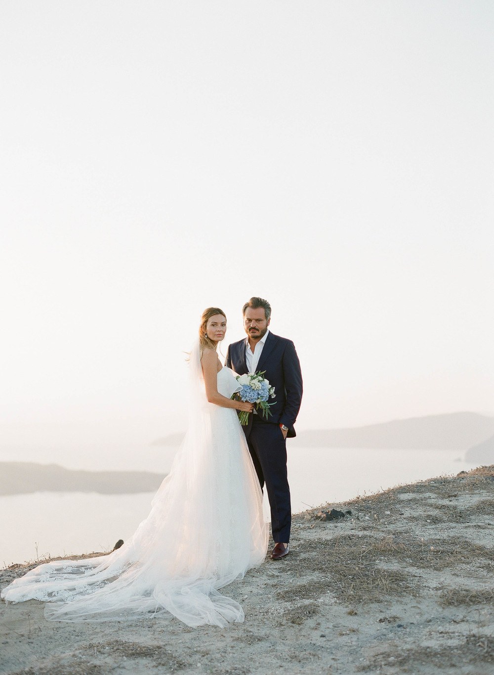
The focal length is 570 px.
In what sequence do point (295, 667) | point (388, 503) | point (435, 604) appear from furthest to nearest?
point (388, 503) → point (435, 604) → point (295, 667)

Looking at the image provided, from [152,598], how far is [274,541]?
1.99 metres

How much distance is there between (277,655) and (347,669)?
0.58 metres

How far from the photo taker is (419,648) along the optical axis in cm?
420

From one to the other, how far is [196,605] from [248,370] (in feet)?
8.83

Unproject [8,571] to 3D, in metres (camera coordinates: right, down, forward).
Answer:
(-2.81, 2.76, 6.70)

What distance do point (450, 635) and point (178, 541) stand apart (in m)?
3.02

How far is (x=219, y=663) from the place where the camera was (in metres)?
4.30

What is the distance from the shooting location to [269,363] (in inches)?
268

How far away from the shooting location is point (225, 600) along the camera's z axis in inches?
217

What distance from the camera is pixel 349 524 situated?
8.21 meters

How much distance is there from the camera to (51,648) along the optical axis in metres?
4.61

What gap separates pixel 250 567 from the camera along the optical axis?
21.1ft

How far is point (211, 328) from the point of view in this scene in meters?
6.59

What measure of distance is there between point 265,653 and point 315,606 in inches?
37.0

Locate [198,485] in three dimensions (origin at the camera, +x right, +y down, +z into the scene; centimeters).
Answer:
(-56, 169, 650)

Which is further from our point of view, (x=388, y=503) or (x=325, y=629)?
(x=388, y=503)

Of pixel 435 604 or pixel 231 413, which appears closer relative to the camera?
pixel 435 604

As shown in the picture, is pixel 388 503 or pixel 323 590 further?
pixel 388 503

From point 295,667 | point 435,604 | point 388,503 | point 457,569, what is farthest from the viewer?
point 388,503

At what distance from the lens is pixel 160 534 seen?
6.39 m

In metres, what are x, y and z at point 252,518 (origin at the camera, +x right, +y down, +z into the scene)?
(0.06, 2.11, 6.65)

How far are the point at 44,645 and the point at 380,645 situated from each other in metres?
2.70
